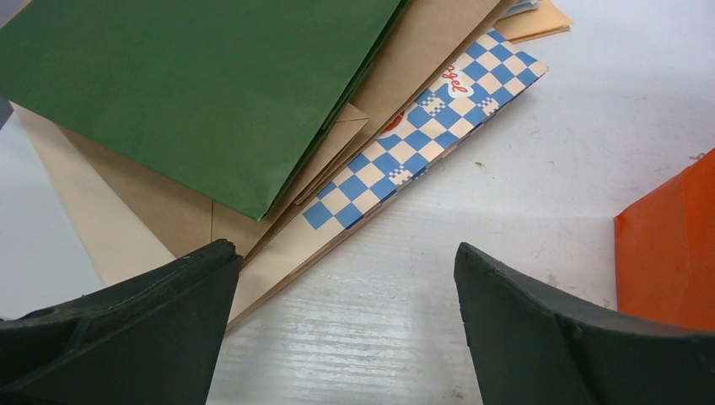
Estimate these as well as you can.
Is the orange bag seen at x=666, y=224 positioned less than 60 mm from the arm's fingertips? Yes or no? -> no
